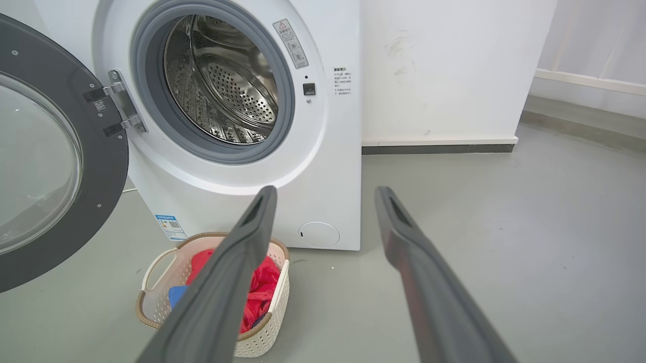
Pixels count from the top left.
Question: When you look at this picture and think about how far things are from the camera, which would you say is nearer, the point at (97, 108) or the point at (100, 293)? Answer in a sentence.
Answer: Between the point at (97, 108) and the point at (100, 293), the lens is nearest to the point at (97, 108).

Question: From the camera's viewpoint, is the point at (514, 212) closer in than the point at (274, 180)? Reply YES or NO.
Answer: NO

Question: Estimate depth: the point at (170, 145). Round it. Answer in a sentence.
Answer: The camera sees the point at (170, 145) at a depth of 59 cm.

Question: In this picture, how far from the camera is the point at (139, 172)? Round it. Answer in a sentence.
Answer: As far as I can tell, the point at (139, 172) is 63 cm from the camera.

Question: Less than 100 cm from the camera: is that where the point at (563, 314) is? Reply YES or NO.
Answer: YES

